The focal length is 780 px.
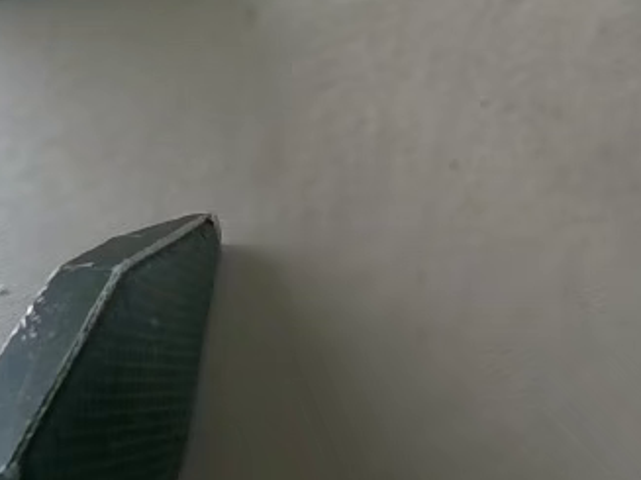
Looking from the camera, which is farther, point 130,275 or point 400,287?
point 400,287

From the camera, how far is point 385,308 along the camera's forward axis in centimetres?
10.0

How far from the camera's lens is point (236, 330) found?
0.102 metres

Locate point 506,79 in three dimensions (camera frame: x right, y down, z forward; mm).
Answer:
(29, -25, 116)

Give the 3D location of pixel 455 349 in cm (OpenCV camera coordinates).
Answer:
(1.7, 1.4, 9.6)

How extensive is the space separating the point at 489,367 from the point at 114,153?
0.060 m

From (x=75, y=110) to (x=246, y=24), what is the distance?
0.030 m

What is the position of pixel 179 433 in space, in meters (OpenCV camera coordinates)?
(-0.014, 0.020, 0.083)

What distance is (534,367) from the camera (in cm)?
9.4

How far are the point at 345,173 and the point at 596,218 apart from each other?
3.6 centimetres

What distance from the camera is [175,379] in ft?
0.273

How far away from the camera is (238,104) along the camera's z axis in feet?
0.395

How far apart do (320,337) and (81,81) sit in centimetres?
6.1

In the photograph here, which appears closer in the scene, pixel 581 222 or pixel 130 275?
pixel 130 275

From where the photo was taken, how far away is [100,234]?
10.6cm

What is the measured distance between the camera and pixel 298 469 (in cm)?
9.0

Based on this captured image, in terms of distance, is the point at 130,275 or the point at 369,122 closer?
the point at 130,275

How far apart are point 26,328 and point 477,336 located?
0.052 metres

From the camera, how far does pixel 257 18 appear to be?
0.129m

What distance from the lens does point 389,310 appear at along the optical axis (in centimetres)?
10.0
